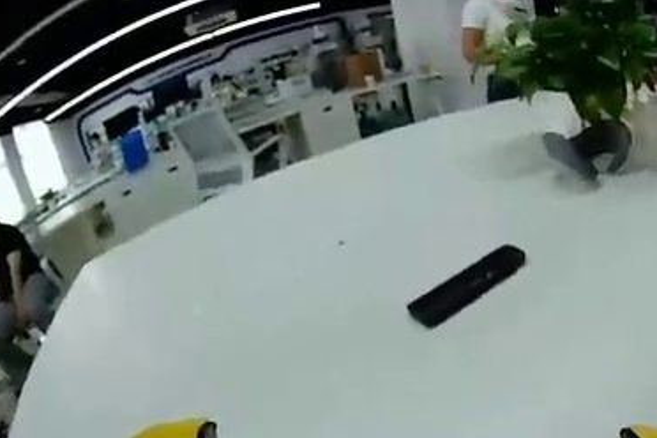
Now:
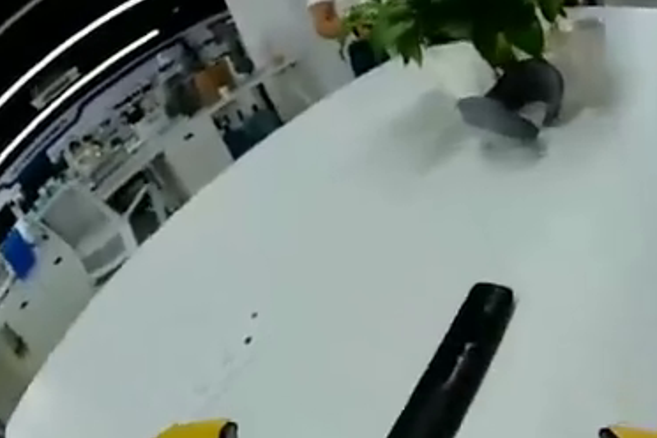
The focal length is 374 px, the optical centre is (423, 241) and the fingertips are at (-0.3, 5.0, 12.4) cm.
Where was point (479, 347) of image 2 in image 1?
[493, 275]
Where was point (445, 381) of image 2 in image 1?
[466, 285]
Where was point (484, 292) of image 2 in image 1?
[510, 250]
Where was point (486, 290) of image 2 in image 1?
[511, 249]
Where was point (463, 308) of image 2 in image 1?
[492, 253]
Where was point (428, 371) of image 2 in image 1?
[456, 277]
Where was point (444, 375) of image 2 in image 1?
[466, 281]
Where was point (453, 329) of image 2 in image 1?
[481, 261]
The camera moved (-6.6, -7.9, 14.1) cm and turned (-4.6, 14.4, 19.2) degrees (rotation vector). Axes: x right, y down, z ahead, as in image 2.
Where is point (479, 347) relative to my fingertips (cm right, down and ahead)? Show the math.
Match in image 1: (493, 275)
Lens distortion: small
Without the rotation = (493, 275) rotated by (4.6, -14.4, -19.2) degrees = (402, 236)
Shift in y = 236 − 347 = -111 px
Pixels from centre = 236 − 241 = -5 px
Depth = (focal length × move down − pixels from centre × move ahead) ÷ shift = (374 × (-7.9) − (-5) × 14.1) ÷ (-111) = (-2954.6 − (-70.5)) ÷ (-111) = -2884.1 ÷ (-111) = 26.0 cm
Right of the camera ≈ 4.0 cm
Down from the camera ≈ 7.6 cm
Offset = (right, down, depth) − fingertips = (4.0, 7.6, 26.0) − (-0.3, 5.0, 12.4) = (4.3, 2.6, 13.6) cm
Between the fingers? no
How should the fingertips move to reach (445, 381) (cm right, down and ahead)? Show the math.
Match in image 1: (466, 285)
Lens distortion: small
Without the rotation = (466, 285) rotated by (4.6, -14.4, -19.2) degrees = (380, 254)
Shift in y = 254 − 381 = -127 px
Pixels from centre = 254 − 241 = 13 px
Depth = (focal length × move down − pixels from centre × move ahead) ÷ shift = (374 × (-7.9) − 13 × 14.1) ÷ (-127) = (-2954.6 − 183.3) ÷ (-127) = -3137.9 ÷ (-127) = 24.7 cm
Right of the camera ≈ 1.5 cm
Down from the camera ≈ 9.7 cm
Offset = (right, down, depth) − fingertips = (1.5, 9.7, 24.7) − (-0.3, 5.0, 12.4) = (1.8, 4.7, 12.3) cm
Between the fingers? no
